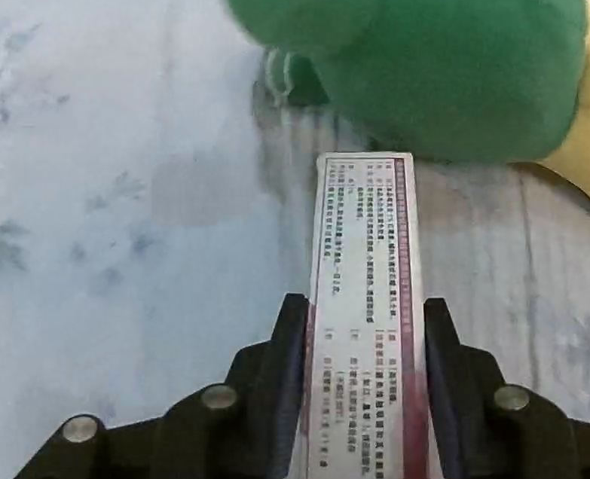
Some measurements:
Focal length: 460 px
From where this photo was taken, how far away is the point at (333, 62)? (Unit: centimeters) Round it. ~12 centimeters.
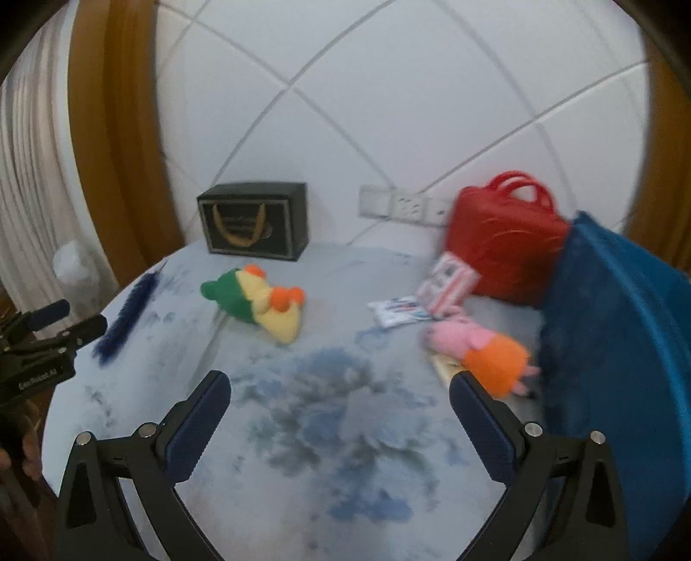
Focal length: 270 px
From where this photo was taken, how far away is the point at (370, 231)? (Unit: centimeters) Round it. ~70 centimeters.
